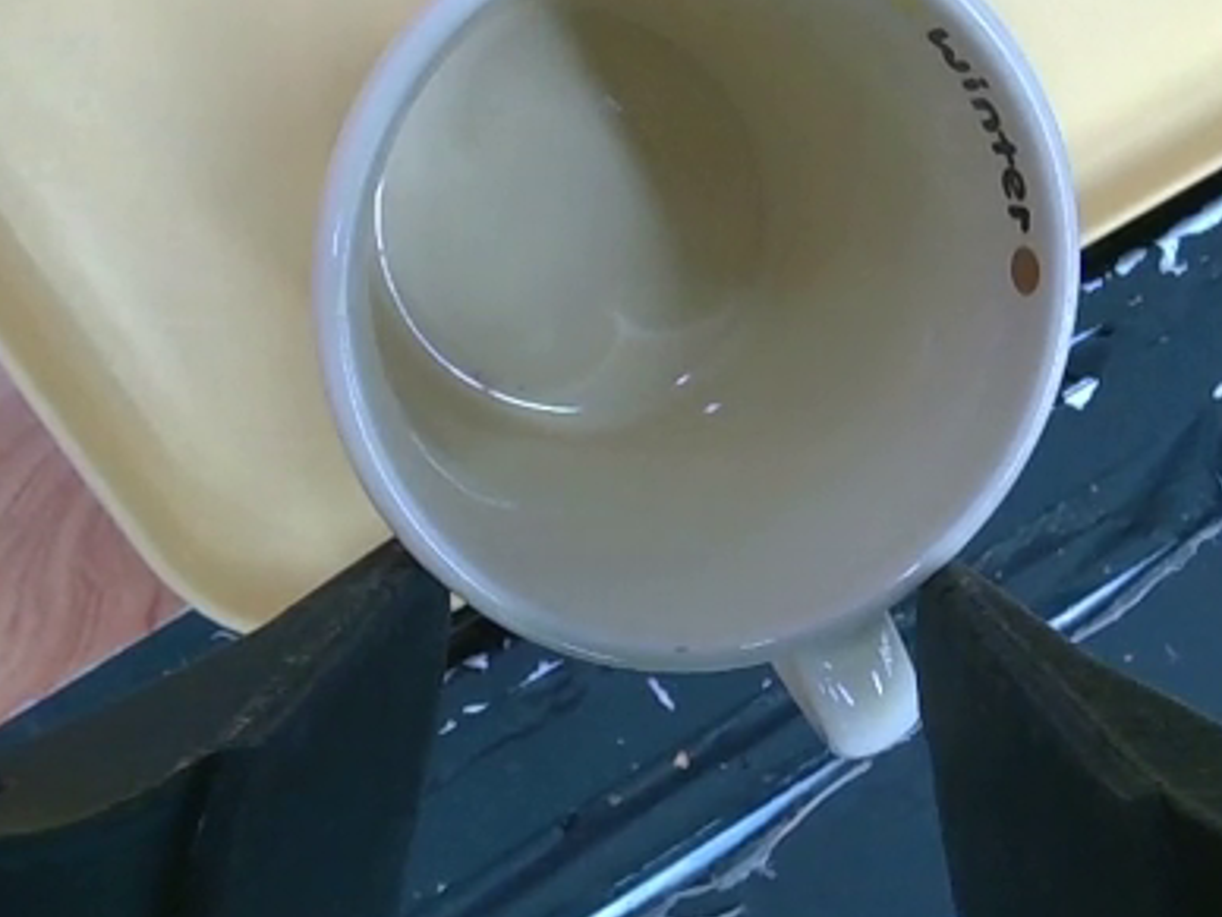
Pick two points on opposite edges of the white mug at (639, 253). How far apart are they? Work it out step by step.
Physical span ~ 7.9 cm
Opposite edges: (341, 134), (1043, 415)
Apparent span = sqrt((1043 - 341)**2 + (415 - 134)**2) = 756 px
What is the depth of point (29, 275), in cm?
19.2
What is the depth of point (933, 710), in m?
0.140
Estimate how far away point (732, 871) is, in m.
0.258
